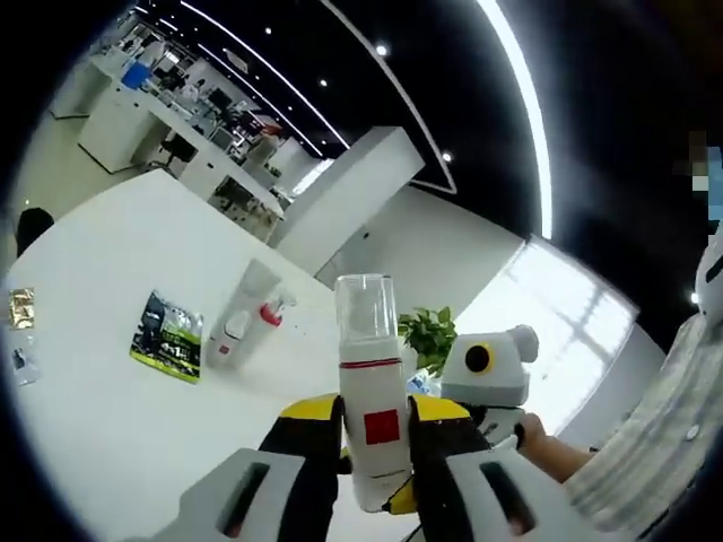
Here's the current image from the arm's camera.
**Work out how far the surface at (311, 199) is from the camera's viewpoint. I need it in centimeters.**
269.8 centimeters

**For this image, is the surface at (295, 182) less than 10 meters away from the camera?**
yes

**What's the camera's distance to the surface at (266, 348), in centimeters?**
46.7 centimeters

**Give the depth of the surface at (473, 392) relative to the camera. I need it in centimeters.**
16.9 centimeters

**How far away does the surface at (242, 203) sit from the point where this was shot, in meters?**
2.726 meters

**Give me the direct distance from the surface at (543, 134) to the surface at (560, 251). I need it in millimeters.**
1640 millimeters

